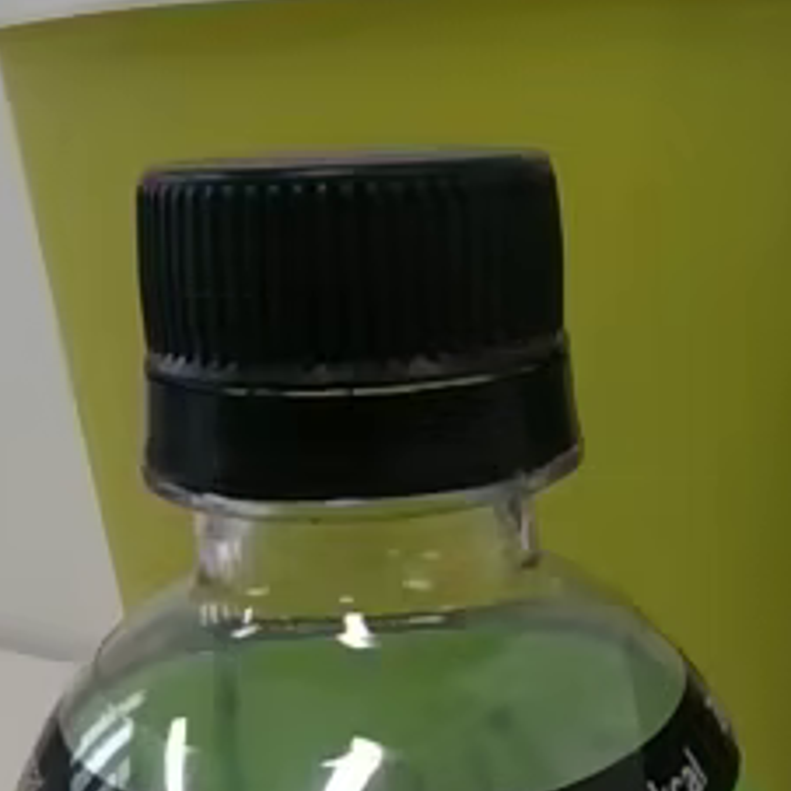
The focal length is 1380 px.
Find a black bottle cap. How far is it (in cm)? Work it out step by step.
Position in the image: (306, 327)
Edges: (144, 335), (560, 320)
Size in the image = √((560 - 144)² + (335 - 320)²) = 416 px
Real size ≈ 2.9 cm
Distance from the camera = focal length · real size / size in the image = 1380 · 2.9 / 416 = 9.6 cm
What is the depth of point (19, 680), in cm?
54.1
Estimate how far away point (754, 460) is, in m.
0.249
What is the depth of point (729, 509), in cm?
25.0
